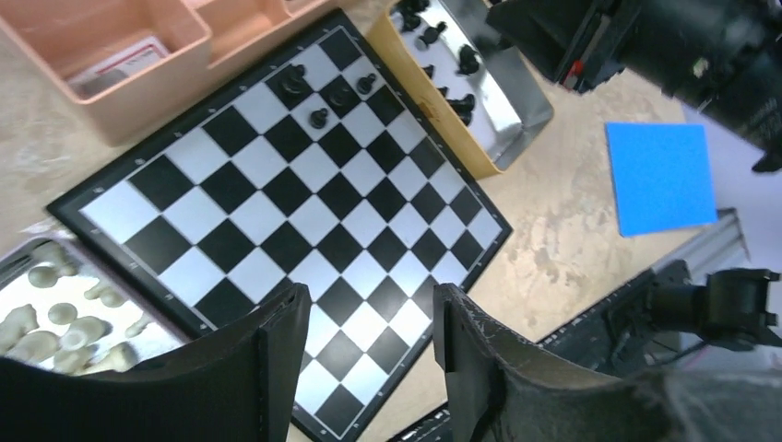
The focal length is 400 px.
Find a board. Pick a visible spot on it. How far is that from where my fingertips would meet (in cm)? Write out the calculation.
Where the fingertips would meet: at (375, 291), depth ≈ 14.8 cm
Board: at (277, 212), depth ≈ 31.6 cm
Forward = object depth - fingertip depth = 31.6 - 14.8 = 16.8 cm
Right of the fingertips ≈ -8.8 cm
Down from the fingertips ≈ -3.5 cm
Straight-line distance = √(forward² + right² + down²) = √(16.8² + (-8.8)² + (-3.5)²) = 19.3 cm
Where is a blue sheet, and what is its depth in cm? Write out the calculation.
Position in the image: (659, 175)
Edge pixels: (655, 124), (669, 231)
Size in the image = √((669 - 655)² + (231 - 124)²) = 108 px
True size ≈ 16.3 cm
Distance = focal length × true size / size in the image = 400 × 16.3 / 108 = 60.4 cm
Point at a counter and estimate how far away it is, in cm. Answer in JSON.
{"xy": [553, 239], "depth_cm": 48.2}
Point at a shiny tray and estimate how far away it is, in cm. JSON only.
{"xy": [28, 253], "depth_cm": 24.2}
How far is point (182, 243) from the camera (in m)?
0.283
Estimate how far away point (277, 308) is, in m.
0.111
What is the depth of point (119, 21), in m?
0.271
